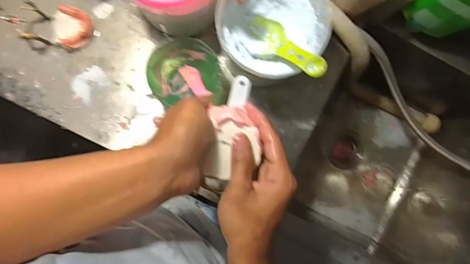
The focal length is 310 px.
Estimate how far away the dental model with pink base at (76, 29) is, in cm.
54.4
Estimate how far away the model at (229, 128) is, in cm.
34.7
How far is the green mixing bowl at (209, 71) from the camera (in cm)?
53.8
